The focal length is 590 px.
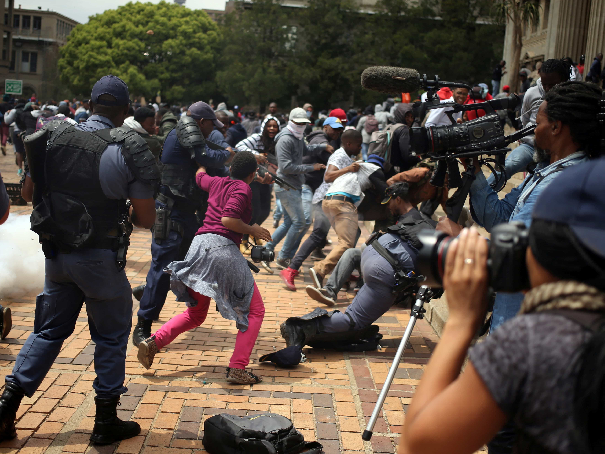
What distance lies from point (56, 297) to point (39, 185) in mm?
673

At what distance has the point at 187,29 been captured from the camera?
5358 cm

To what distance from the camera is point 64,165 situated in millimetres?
3399

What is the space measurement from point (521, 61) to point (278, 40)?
2489 centimetres

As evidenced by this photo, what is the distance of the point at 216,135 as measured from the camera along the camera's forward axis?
697cm

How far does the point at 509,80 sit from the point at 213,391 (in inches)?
671

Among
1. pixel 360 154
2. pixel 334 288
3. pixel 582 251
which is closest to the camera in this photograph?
pixel 582 251

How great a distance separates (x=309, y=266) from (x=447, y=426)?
752cm

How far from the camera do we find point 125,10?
185 feet

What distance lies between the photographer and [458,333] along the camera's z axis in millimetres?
1468

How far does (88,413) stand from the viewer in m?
3.89

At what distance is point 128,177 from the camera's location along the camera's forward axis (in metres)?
3.47

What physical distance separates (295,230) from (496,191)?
5.23m

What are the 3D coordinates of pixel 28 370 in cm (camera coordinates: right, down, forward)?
(-160, 84, 345)

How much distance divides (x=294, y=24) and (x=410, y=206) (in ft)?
166

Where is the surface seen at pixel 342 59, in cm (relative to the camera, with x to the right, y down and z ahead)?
(312, -1287, 4510)

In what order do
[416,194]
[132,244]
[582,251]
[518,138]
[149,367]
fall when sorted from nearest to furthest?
1. [582,251]
2. [518,138]
3. [149,367]
4. [416,194]
5. [132,244]

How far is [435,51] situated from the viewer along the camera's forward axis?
1591 inches

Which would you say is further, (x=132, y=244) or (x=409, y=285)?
(x=132, y=244)

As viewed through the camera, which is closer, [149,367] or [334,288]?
[149,367]

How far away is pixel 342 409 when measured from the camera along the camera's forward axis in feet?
13.5

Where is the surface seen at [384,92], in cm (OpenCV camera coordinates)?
(57, -93, 403)
